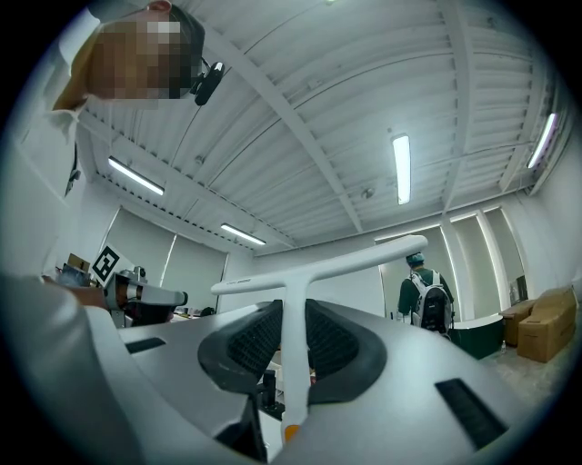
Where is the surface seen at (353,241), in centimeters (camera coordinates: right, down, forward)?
(149.0, 21.0, 323.3)

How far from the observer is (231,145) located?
1493 millimetres

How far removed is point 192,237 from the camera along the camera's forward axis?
3447 millimetres

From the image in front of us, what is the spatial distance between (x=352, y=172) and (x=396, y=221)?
1677 mm

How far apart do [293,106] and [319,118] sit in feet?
1.019

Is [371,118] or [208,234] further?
[208,234]

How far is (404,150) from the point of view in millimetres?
1053

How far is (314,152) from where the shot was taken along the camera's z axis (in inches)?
55.54

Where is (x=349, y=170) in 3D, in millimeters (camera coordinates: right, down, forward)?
(813, -902, 1792)

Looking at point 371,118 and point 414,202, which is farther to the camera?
point 414,202

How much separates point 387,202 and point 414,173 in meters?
0.763

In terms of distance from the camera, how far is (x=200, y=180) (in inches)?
78.86

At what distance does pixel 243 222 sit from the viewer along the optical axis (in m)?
2.919

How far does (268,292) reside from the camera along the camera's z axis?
4.048 m

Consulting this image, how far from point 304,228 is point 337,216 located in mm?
906

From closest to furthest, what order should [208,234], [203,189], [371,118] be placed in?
[371,118]
[203,189]
[208,234]

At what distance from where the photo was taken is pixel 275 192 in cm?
230.5
